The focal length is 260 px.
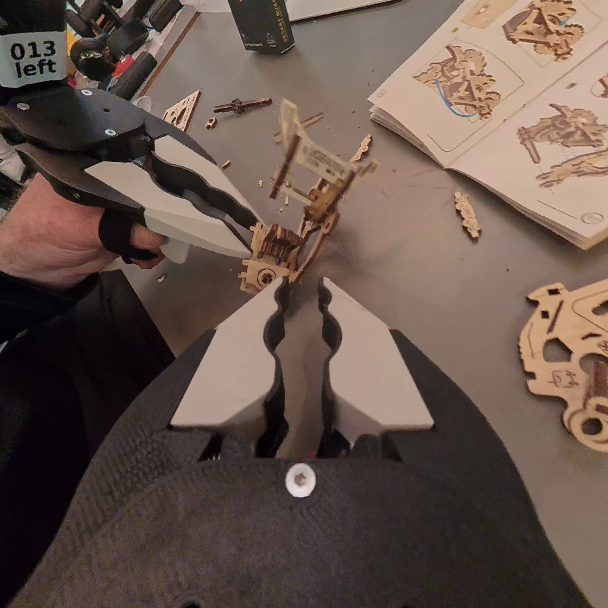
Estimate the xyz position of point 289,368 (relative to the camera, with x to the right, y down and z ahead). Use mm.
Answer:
(-9, 43, 169)

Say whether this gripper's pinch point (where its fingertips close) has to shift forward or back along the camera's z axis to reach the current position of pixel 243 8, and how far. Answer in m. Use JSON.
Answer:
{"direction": "forward", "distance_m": 0.151}

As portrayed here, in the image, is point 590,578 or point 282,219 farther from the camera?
point 282,219

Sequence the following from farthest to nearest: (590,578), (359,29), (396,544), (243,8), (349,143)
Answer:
(243,8), (359,29), (349,143), (590,578), (396,544)

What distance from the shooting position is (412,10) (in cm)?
22.6

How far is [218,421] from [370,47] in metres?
0.332

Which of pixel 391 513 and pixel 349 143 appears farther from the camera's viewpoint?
pixel 349 143

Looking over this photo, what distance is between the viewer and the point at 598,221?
10.7cm

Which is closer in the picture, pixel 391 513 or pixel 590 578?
pixel 391 513

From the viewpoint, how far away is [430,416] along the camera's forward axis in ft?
0.215

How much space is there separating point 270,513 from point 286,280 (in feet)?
0.309

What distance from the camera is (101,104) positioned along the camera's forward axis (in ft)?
0.565

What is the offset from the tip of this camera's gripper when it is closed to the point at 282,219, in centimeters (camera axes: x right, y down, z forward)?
(-1.9, -5.8, 6.7)

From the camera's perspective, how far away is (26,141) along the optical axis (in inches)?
5.89

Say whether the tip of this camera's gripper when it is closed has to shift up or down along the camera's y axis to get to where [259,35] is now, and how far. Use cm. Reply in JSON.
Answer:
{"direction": "up", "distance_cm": 31.4}

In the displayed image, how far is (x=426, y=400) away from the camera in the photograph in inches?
2.73

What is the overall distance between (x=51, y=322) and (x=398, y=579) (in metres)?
0.428

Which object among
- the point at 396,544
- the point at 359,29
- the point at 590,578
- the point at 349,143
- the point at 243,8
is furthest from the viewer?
the point at 243,8

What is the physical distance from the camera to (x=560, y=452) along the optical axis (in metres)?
0.100

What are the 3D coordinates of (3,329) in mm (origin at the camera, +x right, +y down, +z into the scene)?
(-310, 27, 262)

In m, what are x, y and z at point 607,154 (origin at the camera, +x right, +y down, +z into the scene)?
(0.138, -0.068, 0.116)

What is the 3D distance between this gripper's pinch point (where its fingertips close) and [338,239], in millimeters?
51

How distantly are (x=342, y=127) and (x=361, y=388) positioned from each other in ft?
0.763

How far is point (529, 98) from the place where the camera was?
148 millimetres

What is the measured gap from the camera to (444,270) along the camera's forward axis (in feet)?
0.469

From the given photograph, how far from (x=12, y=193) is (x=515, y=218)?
2438 mm

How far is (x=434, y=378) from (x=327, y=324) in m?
0.043
